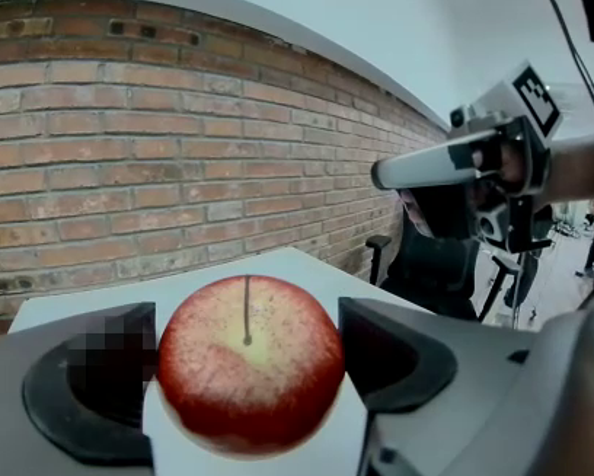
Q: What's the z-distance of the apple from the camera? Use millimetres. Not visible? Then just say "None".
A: roughly 80 millimeters
